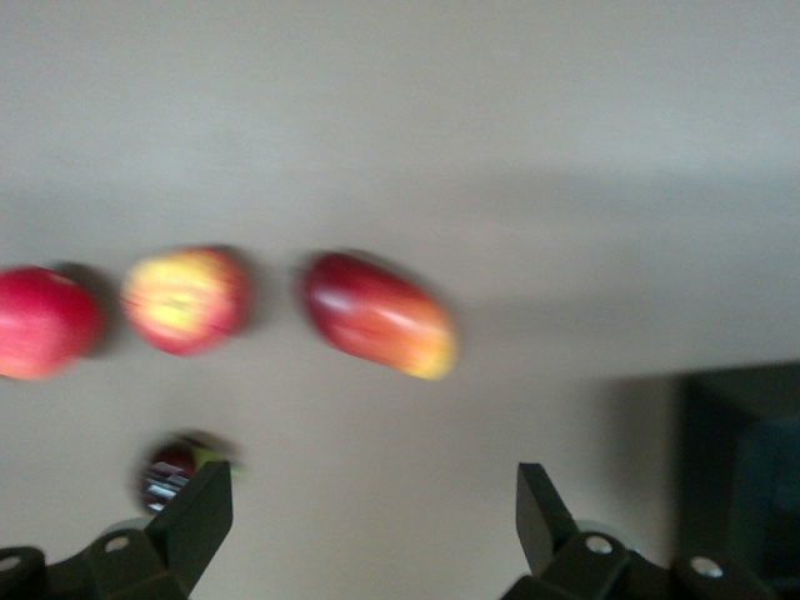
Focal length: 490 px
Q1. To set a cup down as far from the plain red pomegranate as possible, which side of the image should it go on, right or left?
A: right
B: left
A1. A

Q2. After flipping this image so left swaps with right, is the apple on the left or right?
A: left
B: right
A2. B

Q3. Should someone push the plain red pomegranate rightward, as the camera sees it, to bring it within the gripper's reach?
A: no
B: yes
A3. B

